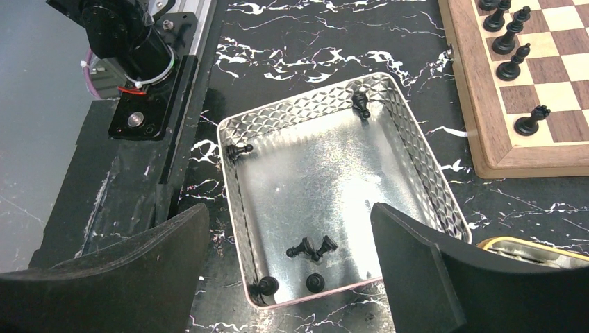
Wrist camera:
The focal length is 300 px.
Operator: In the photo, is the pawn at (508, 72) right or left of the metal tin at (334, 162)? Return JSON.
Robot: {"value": "right"}
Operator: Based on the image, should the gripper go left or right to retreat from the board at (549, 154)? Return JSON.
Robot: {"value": "left"}
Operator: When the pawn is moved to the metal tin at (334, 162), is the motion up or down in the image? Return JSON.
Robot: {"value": "down"}
